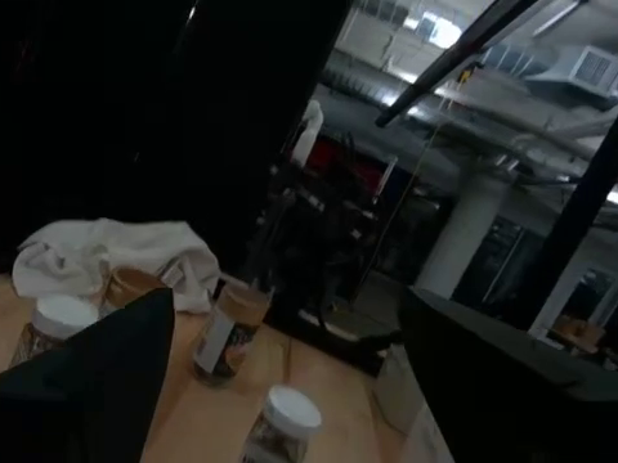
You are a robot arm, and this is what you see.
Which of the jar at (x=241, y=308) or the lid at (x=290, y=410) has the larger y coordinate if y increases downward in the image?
The lid.
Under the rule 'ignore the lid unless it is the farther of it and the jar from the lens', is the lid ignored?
Yes.
